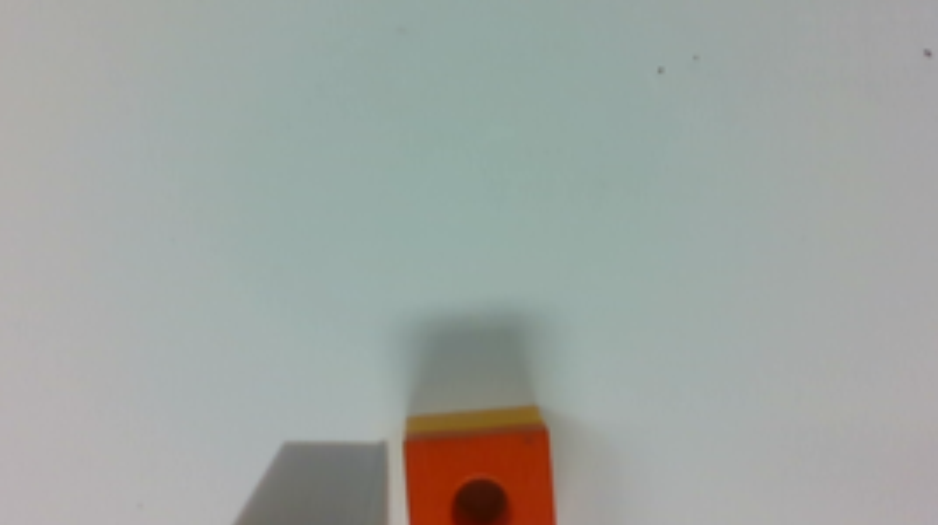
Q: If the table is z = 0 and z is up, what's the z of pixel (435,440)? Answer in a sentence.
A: Measured up from the table, pixel (435,440) is at 0.026 m.
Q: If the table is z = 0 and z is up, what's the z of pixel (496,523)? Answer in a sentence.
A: Pixel (496,523) is 0.022 m above the table.
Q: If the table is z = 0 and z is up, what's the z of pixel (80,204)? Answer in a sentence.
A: Pixel (80,204) is 0.000 m above the table.
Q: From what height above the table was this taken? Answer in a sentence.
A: The camera is 0.321 m above the table.
